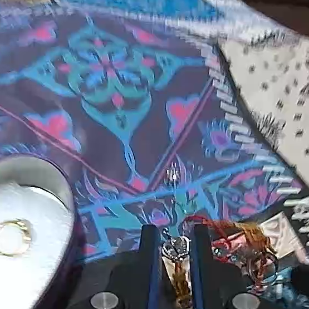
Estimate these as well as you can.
How far from the camera would you say the surface at (275, 70) is?
The image puts the surface at (275, 70) at a depth of 0.295 m.
The surface at (10, 4) or the surface at (67, 87), which one's closer?
Out of the surface at (67, 87) and the surface at (10, 4), closest to the camera is the surface at (67, 87).
What's the 3D distance the surface at (10, 4) to the surface at (194, 96)?
Between the surface at (10, 4) and the surface at (194, 96), the distance is 0.206 m.
What is the depth separation between the surface at (156, 60) and the surface at (225, 34), the farther of the two?
Compared with the surface at (156, 60), the surface at (225, 34) is farther from the lens by 0.135 m.
Looking at this photo, what's the depth of the surface at (194, 96)?
The surface at (194, 96) lies at roughly 0.259 m from the camera.
how far away is the surface at (222, 16) from the camera in this shot
From the viewpoint of this photo, the surface at (222, 16) is 0.486 m away.
